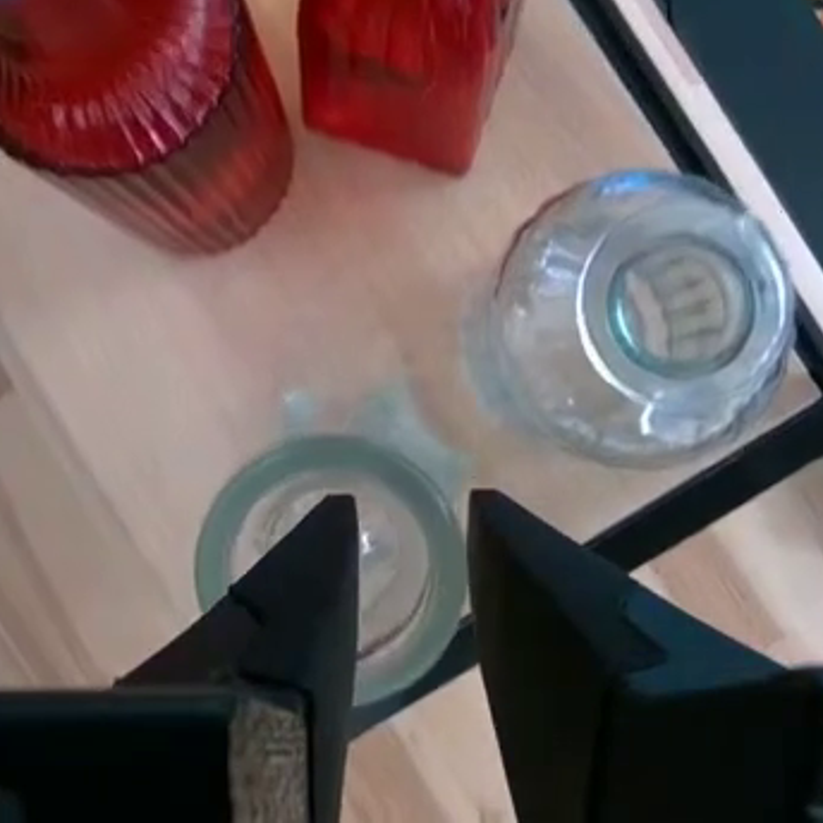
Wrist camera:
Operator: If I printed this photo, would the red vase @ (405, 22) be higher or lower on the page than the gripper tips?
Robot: higher
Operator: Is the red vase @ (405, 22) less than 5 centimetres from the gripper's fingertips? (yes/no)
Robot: no
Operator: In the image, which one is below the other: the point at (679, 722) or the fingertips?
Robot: the point at (679, 722)
